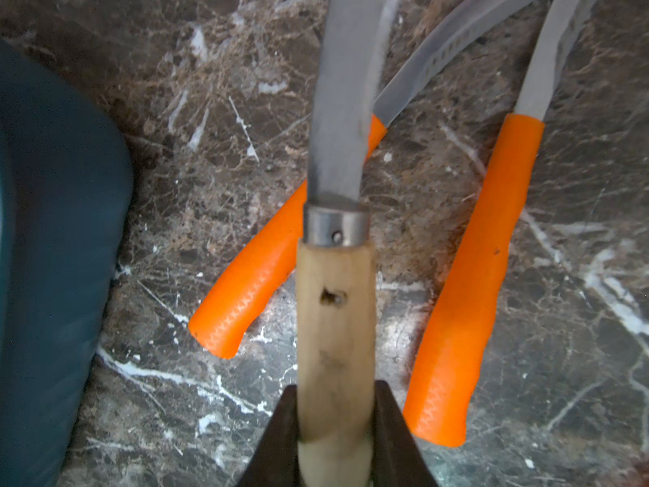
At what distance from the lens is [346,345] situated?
66 mm

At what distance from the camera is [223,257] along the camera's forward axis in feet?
0.547

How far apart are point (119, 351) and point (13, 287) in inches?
4.08

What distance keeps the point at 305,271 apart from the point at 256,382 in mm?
142

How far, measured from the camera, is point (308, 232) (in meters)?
0.065

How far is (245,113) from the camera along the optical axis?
14.7 cm

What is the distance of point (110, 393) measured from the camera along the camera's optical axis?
0.215 meters

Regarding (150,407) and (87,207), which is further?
(150,407)

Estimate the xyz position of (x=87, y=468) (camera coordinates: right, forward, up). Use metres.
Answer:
(-0.201, 0.241, -0.178)

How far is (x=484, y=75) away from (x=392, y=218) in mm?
70

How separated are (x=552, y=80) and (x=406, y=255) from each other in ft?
0.297

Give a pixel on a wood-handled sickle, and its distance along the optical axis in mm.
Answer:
(333,303), 64 mm

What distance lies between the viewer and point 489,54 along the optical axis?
0.114 m

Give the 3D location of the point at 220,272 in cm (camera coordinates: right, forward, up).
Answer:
(-6.3, 16.9, -1.7)

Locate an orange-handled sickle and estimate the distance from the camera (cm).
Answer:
[252,291], 14.4 cm

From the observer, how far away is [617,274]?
11.6 cm

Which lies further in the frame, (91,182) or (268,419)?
(268,419)

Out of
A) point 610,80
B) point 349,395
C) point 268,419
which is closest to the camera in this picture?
point 349,395

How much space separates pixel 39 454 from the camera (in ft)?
0.613
